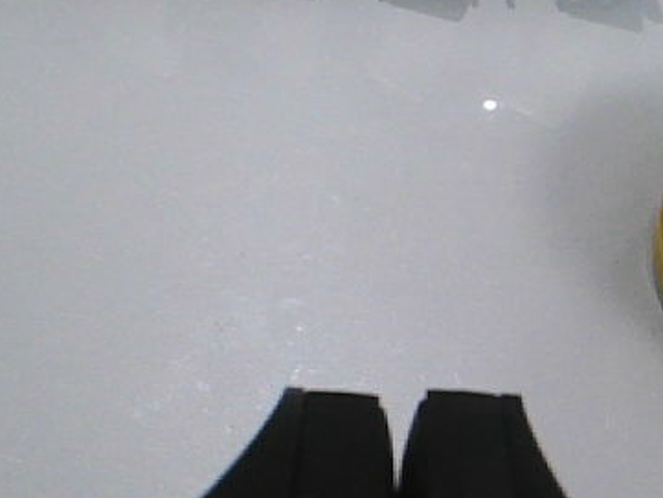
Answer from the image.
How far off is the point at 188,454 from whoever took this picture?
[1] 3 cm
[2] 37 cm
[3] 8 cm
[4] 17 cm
[2]
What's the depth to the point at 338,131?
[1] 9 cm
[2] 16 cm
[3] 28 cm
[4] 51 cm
[4]
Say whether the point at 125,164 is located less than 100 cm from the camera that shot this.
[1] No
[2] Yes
[2]
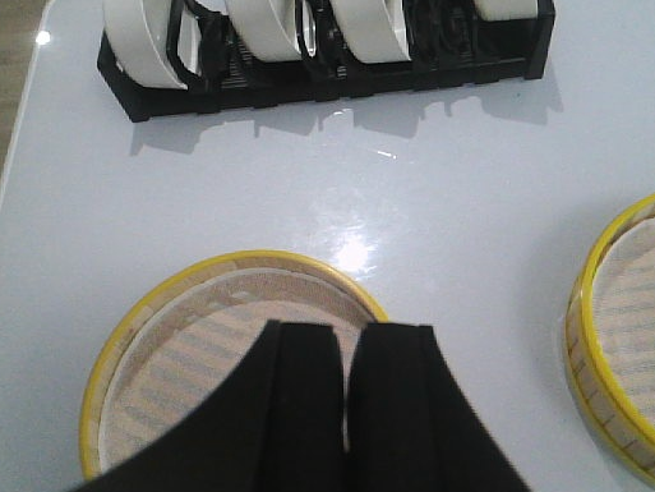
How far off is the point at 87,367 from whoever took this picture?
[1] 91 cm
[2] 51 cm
[2]
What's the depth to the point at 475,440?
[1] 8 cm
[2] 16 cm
[1]
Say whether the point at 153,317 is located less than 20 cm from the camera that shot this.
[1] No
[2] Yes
[1]
